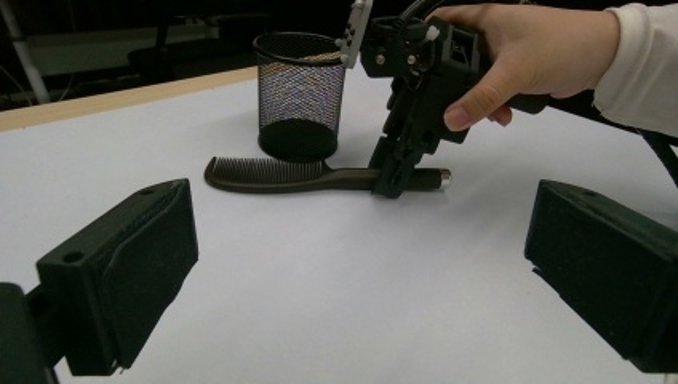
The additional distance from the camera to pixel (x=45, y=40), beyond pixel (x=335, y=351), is 108.9 centimeters.
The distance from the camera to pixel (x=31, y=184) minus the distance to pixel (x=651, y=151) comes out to -18.6 centimeters.
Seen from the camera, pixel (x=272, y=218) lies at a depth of 27.4 centimeters.
